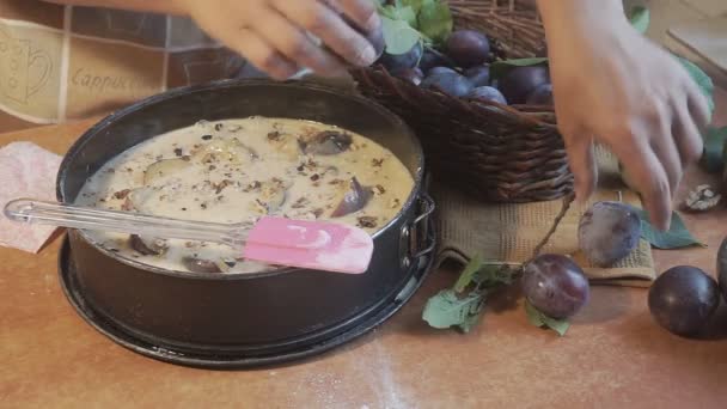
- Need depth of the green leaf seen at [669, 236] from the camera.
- 39.0 inches
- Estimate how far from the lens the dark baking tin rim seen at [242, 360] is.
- 34.8 inches
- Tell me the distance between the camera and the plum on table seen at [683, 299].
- 34.7 inches
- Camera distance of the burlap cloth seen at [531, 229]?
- 39.3 inches
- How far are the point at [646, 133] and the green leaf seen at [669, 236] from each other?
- 8.7 inches
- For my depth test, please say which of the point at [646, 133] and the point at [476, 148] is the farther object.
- the point at [476, 148]
